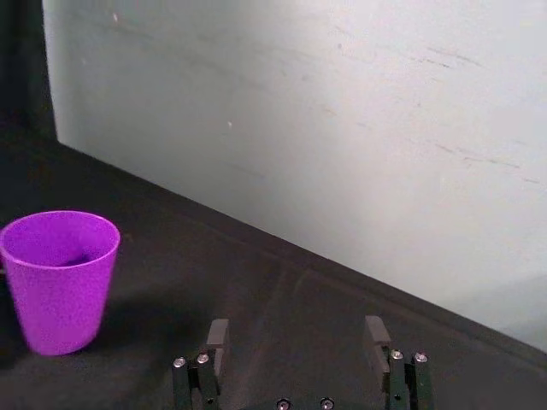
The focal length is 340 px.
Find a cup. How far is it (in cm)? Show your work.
Location: (57, 254)
Edge pixels: (60, 211), (60, 354)
Apparent span = 354 - 211 = 143 px
Physical span: about 9.9 cm
Depth = focal length * physical span / apparent span = 340 * 9.9 / 143 = 23.5 cm
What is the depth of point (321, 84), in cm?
64.6
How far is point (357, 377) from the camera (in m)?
0.29
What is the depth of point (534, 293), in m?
0.64
